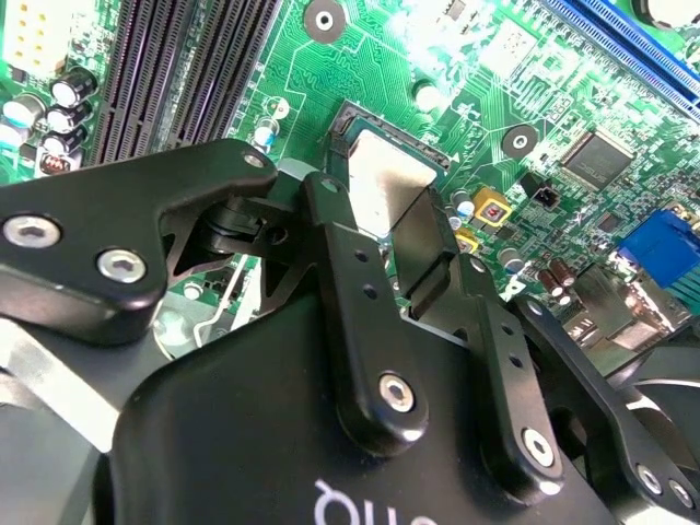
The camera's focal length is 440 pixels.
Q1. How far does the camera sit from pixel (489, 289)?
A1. 119 millimetres

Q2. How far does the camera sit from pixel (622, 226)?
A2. 170 millimetres

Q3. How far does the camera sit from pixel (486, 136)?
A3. 145 millimetres

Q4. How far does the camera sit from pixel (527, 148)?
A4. 148 millimetres

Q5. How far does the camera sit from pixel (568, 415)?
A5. 107 millimetres

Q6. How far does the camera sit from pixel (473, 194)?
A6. 159 millimetres

